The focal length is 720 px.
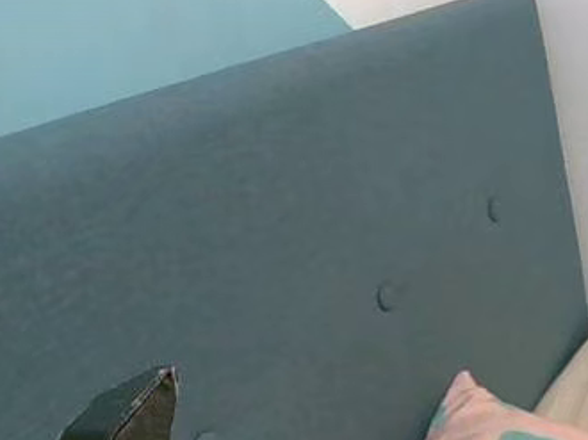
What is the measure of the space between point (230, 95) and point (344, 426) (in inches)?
10.67

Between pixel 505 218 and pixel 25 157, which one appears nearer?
pixel 25 157

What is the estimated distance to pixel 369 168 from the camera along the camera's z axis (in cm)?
63.0

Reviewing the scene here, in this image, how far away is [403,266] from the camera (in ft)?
2.155

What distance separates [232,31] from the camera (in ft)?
2.113

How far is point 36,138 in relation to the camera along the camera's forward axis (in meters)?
0.407

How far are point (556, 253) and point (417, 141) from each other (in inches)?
12.67

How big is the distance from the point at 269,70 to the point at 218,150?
0.086 meters

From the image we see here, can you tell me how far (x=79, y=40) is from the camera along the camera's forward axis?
1.736 ft

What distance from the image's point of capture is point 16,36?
0.494m

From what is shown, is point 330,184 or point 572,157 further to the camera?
point 572,157

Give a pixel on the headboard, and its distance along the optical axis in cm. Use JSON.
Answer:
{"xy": [209, 269], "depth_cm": 48.3}

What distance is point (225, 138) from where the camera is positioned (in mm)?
508

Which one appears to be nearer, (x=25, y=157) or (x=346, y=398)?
(x=25, y=157)

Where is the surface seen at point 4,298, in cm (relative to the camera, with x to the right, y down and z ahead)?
(-15.0, 4.1, 38.0)

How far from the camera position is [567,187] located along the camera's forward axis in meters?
0.901

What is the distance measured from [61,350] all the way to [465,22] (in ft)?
1.839

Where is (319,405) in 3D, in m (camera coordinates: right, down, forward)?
(0.020, 0.144, 0.551)
